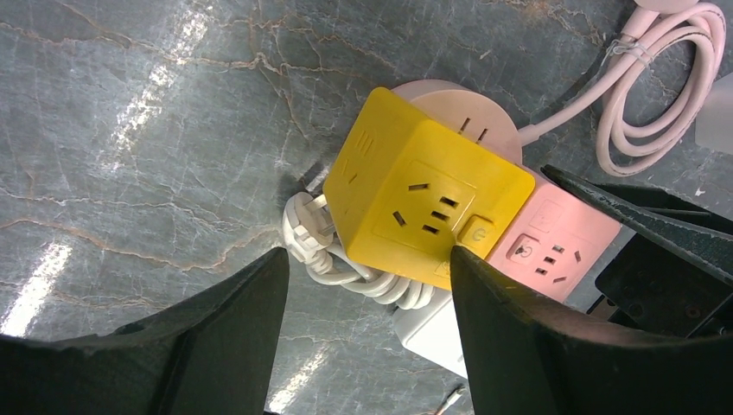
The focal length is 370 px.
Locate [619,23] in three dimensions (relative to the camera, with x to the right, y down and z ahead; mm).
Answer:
(147, -110, 220)

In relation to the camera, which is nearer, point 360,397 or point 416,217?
point 416,217

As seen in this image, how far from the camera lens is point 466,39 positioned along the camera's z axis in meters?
0.200

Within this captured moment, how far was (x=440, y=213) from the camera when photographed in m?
0.139

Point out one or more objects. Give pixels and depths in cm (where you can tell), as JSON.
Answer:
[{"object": "table", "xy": [129, 130], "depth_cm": 17.8}, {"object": "looped pink cable", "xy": [608, 121]}, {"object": "bunched white cord", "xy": [345, 258]}, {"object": "round pink socket", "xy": [472, 109], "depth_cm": 18.5}]

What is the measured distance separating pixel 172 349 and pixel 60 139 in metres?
0.166

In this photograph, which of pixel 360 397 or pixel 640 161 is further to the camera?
pixel 360 397

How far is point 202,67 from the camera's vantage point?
0.174 m

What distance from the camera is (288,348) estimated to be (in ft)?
0.882

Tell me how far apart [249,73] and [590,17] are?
0.635ft

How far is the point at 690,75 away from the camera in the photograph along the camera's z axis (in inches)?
9.85

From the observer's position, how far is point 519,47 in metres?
0.210

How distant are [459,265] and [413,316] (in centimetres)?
13.4

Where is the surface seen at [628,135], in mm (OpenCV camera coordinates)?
(174, -50, 251)

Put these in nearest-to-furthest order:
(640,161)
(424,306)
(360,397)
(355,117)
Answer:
1. (355,117)
2. (424,306)
3. (640,161)
4. (360,397)

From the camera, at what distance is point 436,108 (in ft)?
0.590

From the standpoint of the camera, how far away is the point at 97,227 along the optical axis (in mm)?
195

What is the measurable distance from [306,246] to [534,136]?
0.508ft
